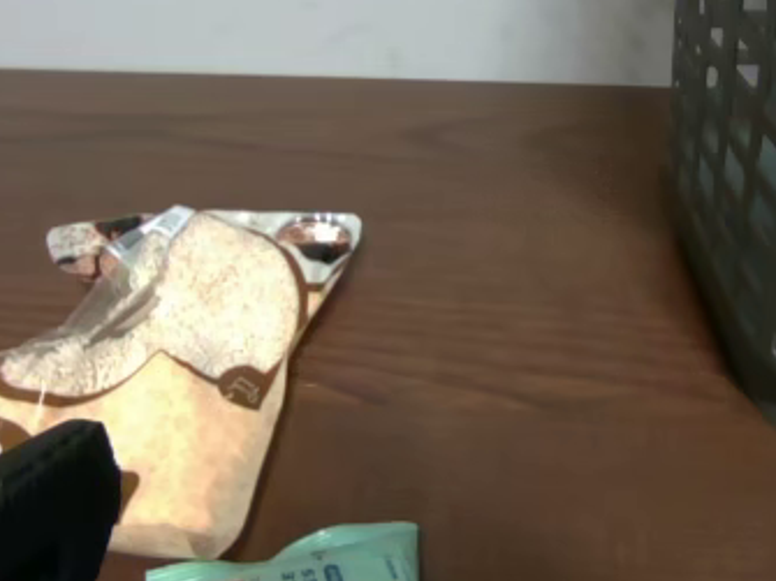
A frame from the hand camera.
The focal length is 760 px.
If this photo were rotated 90 degrees counterclockwise, would the cream snack pouch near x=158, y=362 be below or above the teal wipes packet near x=343, y=572? -> below
If the teal wipes packet near x=343, y=572 were packed so it is in the same image column as the cream snack pouch, would that mean pushing it right? -> no
